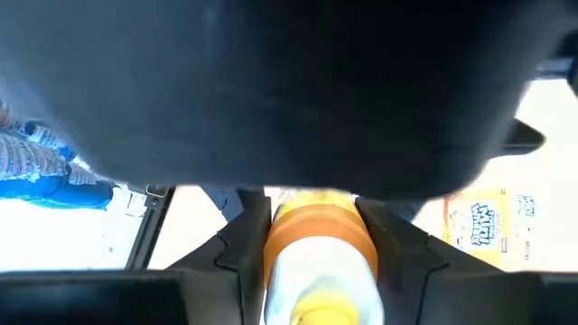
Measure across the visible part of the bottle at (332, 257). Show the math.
Physical span: about 3.1 cm
Edge pixels: (264, 257), (377, 257)
Span in the image = 377 - 264 = 113 px
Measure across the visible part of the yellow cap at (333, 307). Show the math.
Physical span: about 1.3 cm
Edge pixels: (294, 307), (356, 307)
Span in the image = 356 - 294 = 62 px
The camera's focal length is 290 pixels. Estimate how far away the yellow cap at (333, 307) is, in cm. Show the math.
Distance = focal length * physical span / span in the image = 290 * 1.3 / 62 = 6.1 cm
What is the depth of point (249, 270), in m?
0.068
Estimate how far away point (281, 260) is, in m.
0.072
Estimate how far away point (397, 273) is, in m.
0.072
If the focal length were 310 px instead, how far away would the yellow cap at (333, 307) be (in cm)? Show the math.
Distance = focal length * physical span / span in the image = 310 * 1.3 / 62 = 6.5 cm
